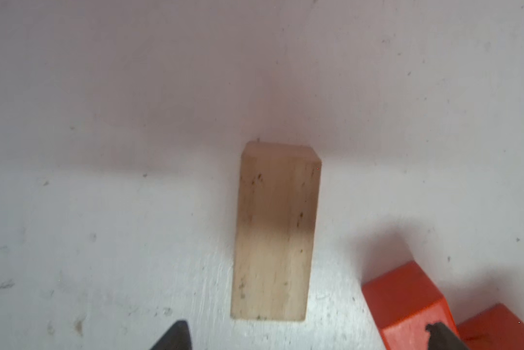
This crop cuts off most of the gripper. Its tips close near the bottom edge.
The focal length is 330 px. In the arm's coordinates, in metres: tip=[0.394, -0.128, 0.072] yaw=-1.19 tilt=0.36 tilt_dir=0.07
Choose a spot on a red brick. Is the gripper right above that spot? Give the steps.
Red brick: pixel (406, 324)
Going straight down, the gripper lands at: (294, 285)
Gap right in the picture ~ 0.045 m
Gap up in the picture ~ -0.017 m
Picture right, in the arm's axes = (cos(yaw), sin(yaw)) = (cos(-1.19), sin(-1.19)) = (0.372, -0.928)
Picture up, in the arm's axes = (-sin(yaw), cos(yaw)) = (0.928, 0.372)
Move = gap right * picture right + gap up * picture up = 0.045 * (0.372, -0.928) + (-0.017) * (0.928, 0.372) = (0.001, -0.048) m
New position = tip + move = (0.394, -0.128) + (0.001, -0.048) = (0.395, -0.176) m
Distance to move = sqrt(0.001**2 + (-0.048)**2) = 0.048 m
Lined up (within 0.02 m)? 0.048 >= 0.02, so no
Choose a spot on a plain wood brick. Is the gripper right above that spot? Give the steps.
Plain wood brick: pixel (274, 230)
Going straight down, the gripper lands at: (294, 285)
Gap right in the picture ~ -0.008 m
Gap up in the picture ~ 0.021 m
Picture right, in the arm's axes = (cos(yaw), sin(yaw)) = (cos(-1.19), sin(-1.19)) = (0.372, -0.928)
Picture up, in the arm's axes = (-sin(yaw), cos(yaw)) = (0.928, 0.372)
Move = gap right * picture right + gap up * picture up = -0.008 * (0.372, -0.928) + 0.021 * (0.928, 0.372) = (0.017, 0.015) m
New position = tip + move = (0.394, -0.128) + (0.017, 0.015) = (0.411, -0.113) m
Distance to move = sqrt(0.017**2 + 0.015**2) = 0.023 m
Lined up (within 0.02 m)? 0.023 >= 0.02, so no
